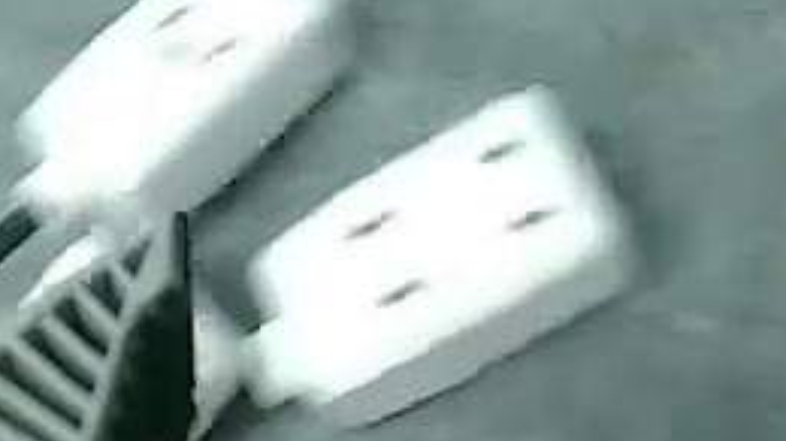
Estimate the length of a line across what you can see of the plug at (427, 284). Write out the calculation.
Real span ≈ 3.3 cm
Edges: (366, 179), (476, 370)
Span in the image = sqrt((476 - 366)^2 + (370 - 179)^2) = 220 px
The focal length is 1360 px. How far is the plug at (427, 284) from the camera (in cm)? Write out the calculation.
Depth = focal length * real span / span in the image = 1360 * 3.3 / 220 = 20.4 cm
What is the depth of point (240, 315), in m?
0.23
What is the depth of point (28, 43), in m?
0.27
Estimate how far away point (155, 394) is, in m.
0.11
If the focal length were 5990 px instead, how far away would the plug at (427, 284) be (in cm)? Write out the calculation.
Depth = focal length * real span / span in the image = 5990 * 3.3 / 220 = 89.8 cm
